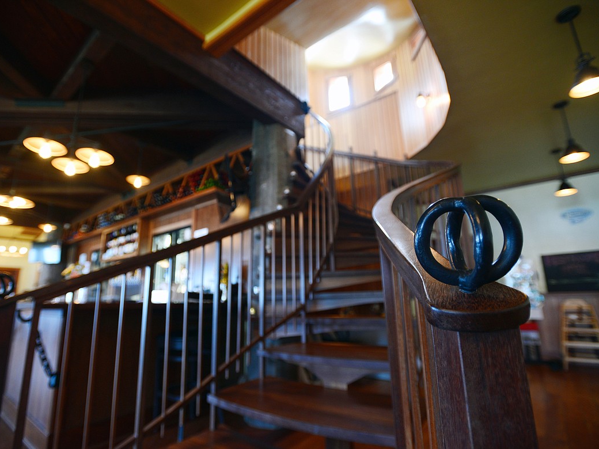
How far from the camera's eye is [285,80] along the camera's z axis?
4768 mm

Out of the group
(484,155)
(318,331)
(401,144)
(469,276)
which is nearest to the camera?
(469,276)

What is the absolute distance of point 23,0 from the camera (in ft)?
8.77

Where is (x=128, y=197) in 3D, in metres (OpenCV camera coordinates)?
(-4.21, -0.67, 7.31)

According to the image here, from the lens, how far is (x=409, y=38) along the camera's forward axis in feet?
24.6

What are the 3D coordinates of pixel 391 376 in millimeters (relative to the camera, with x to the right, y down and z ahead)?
(353, 589, 1194)

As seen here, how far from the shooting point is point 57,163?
388cm

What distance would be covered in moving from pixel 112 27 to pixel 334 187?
9.39 feet

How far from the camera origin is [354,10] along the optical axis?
6.49 m

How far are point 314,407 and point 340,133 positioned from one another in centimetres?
766

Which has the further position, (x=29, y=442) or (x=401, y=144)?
(x=401, y=144)

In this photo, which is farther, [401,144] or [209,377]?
[401,144]

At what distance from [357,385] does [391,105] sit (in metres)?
6.57

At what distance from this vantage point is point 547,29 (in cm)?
302

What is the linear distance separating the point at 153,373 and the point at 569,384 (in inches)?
196

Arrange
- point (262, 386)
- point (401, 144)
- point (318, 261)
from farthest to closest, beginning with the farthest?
point (401, 144)
point (318, 261)
point (262, 386)

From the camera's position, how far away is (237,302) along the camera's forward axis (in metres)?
3.04

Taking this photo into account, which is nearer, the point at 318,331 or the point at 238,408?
the point at 238,408

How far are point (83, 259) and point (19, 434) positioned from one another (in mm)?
9033

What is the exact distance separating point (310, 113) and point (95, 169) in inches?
181

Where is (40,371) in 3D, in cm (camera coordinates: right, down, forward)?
(-200, 113, 226)

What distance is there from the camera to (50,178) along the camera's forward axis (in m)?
6.82

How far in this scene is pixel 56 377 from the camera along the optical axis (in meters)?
1.89
